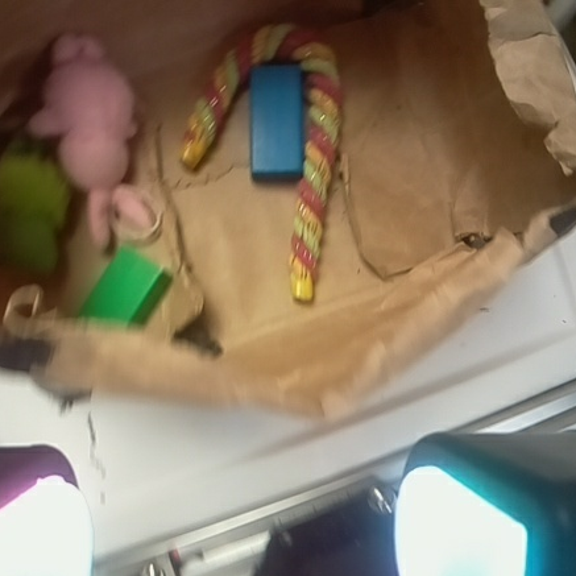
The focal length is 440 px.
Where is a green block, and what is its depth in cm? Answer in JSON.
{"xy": [132, 286], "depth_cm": 25.0}
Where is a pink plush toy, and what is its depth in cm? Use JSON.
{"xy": [87, 98], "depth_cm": 22.2}
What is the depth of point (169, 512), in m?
0.271
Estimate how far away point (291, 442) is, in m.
0.269
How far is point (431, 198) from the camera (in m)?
0.272
